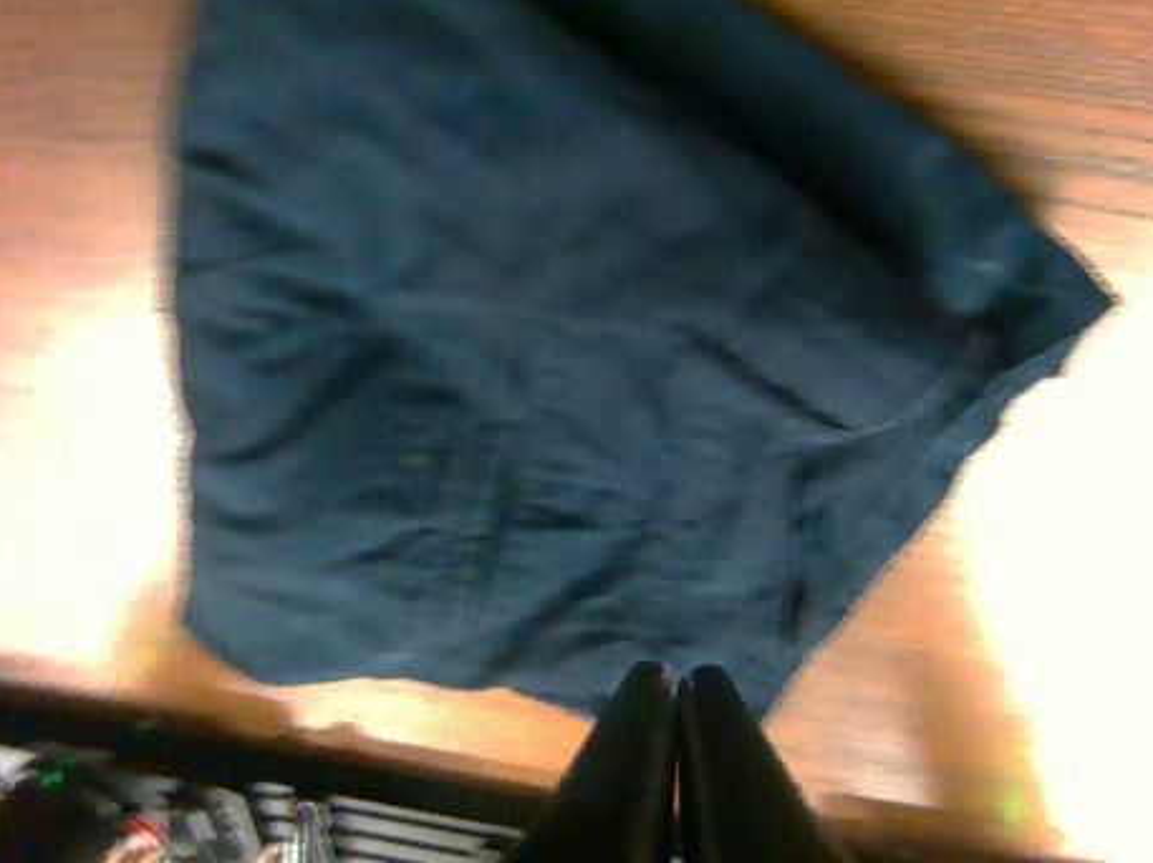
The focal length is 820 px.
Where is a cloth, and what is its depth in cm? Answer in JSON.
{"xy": [626, 309], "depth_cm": 23.5}
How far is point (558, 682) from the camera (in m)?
0.319
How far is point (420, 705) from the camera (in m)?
0.393
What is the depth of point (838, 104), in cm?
22.5
